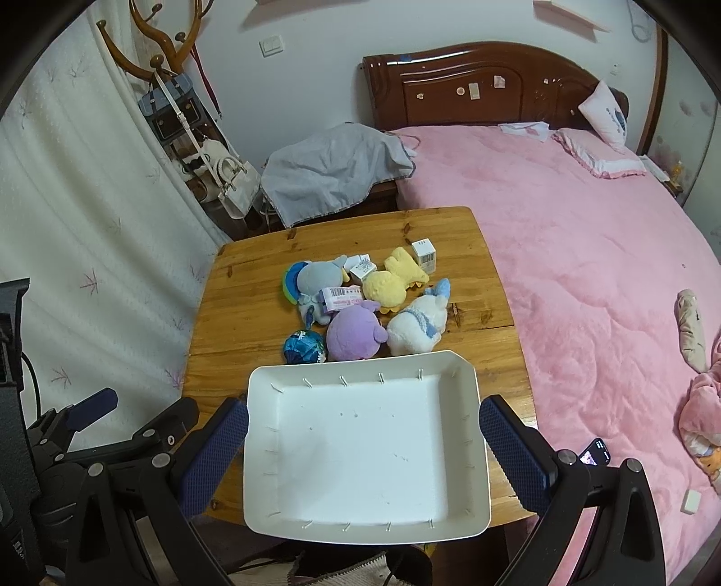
Given the surface at (285,475) and the surface at (548,147), return the one farther from the camera. The surface at (548,147)
Given the surface at (567,144) and the surface at (317,510), return the one farther from the camera. The surface at (567,144)
Given the surface at (459,107) and the surface at (348,420), return the one farther from the camera. The surface at (459,107)
In this picture, how far from the camera is the surface at (539,186)? 69.2 cm
